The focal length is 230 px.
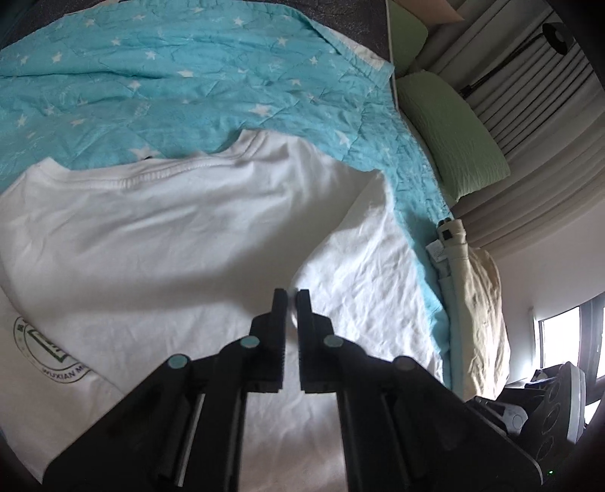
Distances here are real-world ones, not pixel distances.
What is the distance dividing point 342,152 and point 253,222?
0.563 feet

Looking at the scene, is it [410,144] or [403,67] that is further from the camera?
[403,67]

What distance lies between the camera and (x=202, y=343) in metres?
0.116

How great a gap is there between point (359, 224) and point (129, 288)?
0.158 meters

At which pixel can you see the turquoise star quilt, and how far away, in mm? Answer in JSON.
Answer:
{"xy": [188, 87], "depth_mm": 233}

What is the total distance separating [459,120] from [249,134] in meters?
0.841

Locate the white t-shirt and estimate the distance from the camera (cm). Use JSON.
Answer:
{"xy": [159, 235], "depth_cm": 12.5}

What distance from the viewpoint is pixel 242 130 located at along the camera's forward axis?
199mm

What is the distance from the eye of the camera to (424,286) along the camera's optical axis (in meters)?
0.236

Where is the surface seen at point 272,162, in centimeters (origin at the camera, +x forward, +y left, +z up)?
(18.7, 1.8, 6.4)

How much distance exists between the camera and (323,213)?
192 mm

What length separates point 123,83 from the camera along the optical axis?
0.208 metres

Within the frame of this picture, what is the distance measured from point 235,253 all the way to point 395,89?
78.2cm

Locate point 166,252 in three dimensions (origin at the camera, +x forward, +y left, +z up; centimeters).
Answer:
(12.4, 7.6, -0.7)

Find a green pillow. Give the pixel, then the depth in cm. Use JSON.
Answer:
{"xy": [449, 128], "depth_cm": 62.2}

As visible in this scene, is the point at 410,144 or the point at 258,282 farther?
the point at 410,144

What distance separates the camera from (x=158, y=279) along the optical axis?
0.117m

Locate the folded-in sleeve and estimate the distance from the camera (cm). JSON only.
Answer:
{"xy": [362, 265], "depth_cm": 15.9}

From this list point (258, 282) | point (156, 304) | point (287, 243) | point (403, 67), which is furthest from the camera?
point (403, 67)

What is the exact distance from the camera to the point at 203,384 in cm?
6.2

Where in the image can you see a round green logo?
(41, 347)

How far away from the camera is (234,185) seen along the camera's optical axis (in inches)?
6.40
